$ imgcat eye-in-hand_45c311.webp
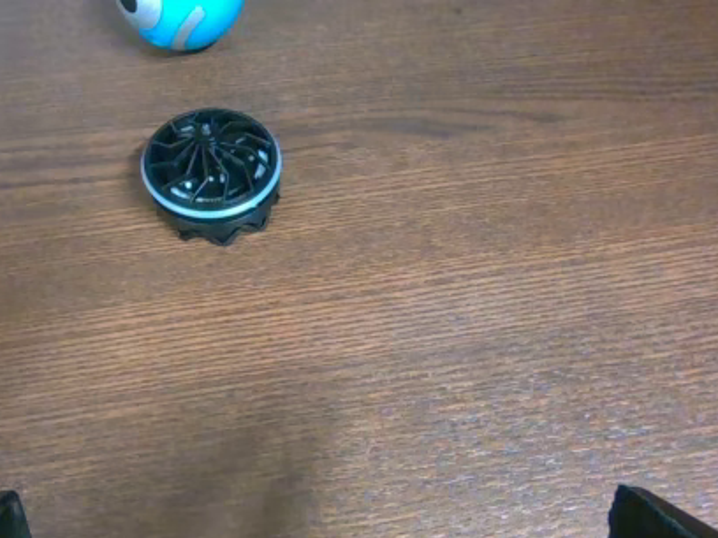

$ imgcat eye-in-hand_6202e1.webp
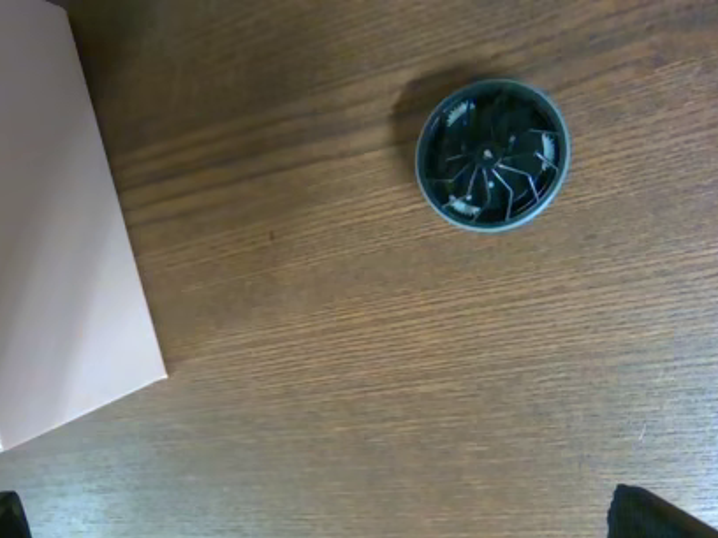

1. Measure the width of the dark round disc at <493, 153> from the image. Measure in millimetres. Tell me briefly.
Maybe 52 mm.
